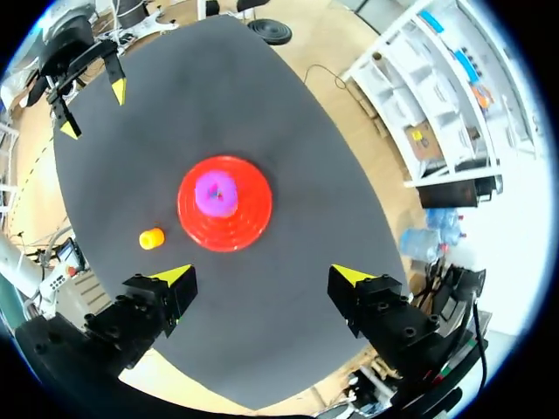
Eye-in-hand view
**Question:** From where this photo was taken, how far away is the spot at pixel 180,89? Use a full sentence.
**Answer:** The z-distance from the camera to the spot at pixel 180,89 is 31.4 centimetres.

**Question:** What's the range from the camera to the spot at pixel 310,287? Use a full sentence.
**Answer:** The spot at pixel 310,287 is at a depth of 35.3 centimetres.

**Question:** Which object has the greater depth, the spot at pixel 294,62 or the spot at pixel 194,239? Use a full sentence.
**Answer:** Between the spot at pixel 294,62 and the spot at pixel 194,239, the more distant from the lens is the spot at pixel 294,62.

